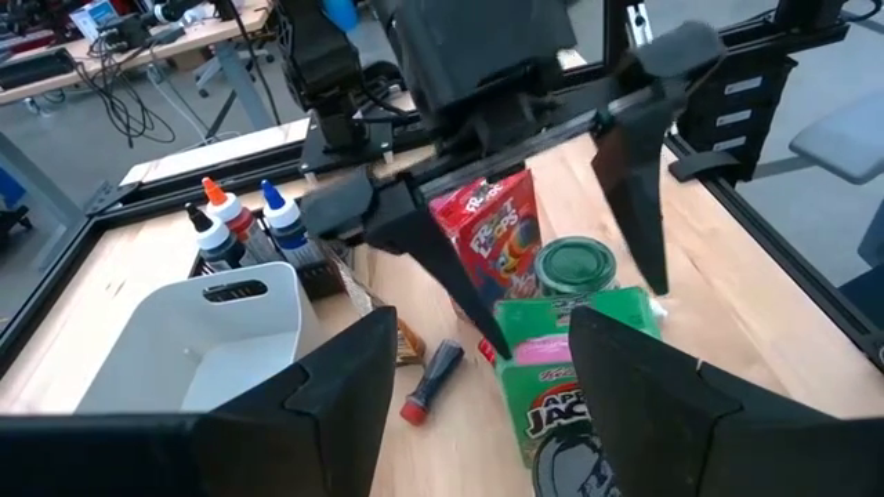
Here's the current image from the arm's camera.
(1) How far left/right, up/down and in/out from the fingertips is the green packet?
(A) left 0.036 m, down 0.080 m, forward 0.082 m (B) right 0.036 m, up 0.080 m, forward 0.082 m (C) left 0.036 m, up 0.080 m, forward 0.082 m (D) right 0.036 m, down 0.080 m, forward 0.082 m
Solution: (D) right 0.036 m, down 0.080 m, forward 0.082 m
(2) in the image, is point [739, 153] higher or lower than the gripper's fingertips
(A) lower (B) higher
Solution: (B) higher
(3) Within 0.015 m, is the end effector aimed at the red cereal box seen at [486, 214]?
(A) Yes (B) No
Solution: (B) No
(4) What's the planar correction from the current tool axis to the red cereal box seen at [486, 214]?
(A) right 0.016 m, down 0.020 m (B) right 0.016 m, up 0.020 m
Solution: (A) right 0.016 m, down 0.020 m
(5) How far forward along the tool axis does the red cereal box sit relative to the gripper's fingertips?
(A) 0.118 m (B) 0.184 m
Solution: (B) 0.184 m
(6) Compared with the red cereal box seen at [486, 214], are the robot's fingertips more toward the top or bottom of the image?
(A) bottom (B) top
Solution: (A) bottom
